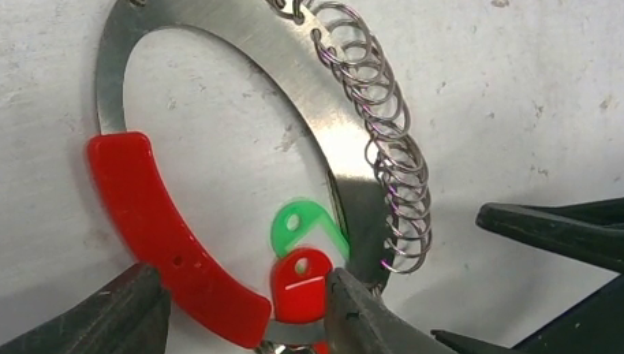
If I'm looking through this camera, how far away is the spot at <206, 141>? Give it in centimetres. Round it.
About 18 centimetres from the camera.
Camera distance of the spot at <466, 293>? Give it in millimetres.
About 258 millimetres.
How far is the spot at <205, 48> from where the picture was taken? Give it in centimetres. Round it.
I'd say 17 centimetres.
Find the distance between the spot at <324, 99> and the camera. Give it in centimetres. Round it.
Somewhere near 20 centimetres.
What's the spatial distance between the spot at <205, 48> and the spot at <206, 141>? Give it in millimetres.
27 millimetres
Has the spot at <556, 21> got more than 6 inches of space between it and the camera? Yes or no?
yes
